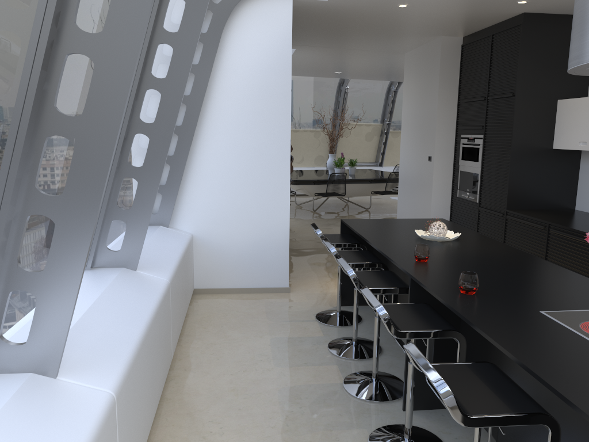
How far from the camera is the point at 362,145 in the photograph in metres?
14.1

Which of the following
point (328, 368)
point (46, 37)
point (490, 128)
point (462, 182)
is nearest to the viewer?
point (46, 37)

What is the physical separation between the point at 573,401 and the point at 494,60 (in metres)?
5.10

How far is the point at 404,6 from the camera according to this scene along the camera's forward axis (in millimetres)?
5026

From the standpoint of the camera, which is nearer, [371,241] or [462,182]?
[371,241]

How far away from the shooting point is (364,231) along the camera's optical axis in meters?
4.21

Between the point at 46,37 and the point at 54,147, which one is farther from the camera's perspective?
the point at 54,147

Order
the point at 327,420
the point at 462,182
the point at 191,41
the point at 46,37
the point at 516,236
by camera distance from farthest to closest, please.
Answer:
the point at 462,182, the point at 516,236, the point at 191,41, the point at 327,420, the point at 46,37

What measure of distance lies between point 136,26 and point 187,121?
313 centimetres

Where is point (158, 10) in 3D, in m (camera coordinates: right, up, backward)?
(-0.85, 1.32, -3.20)

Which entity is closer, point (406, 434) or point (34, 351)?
point (34, 351)

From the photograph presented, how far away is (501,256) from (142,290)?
2341 mm

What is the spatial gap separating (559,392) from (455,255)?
186 centimetres

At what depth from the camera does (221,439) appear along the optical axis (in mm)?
2774

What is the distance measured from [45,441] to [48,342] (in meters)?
0.42

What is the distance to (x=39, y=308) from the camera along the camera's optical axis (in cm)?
191

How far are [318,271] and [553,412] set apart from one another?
13.4 ft

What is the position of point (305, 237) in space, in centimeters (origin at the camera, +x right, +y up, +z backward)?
(18, -27, -812)

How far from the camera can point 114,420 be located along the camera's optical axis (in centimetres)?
199

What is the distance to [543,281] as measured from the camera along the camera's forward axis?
9.31ft

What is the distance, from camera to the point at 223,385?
3.36 meters

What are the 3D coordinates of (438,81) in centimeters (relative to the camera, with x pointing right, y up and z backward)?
(189, 183, -670)

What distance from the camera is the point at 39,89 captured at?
176 cm
